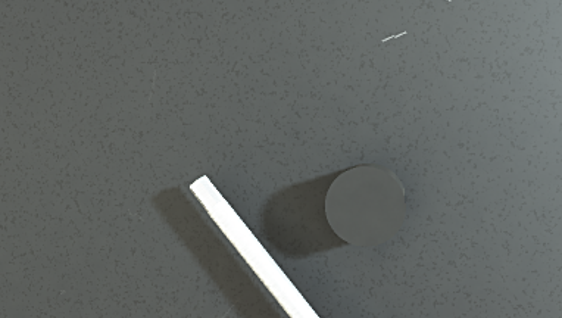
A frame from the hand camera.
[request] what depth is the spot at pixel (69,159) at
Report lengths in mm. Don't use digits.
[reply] Two hundred eighteen millimetres
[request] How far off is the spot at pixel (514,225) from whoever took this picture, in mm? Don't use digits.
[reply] One hundred eighty-eight millimetres
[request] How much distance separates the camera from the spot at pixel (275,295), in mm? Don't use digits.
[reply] One hundred eighty-nine millimetres
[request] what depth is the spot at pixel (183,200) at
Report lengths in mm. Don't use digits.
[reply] Two hundred ten millimetres
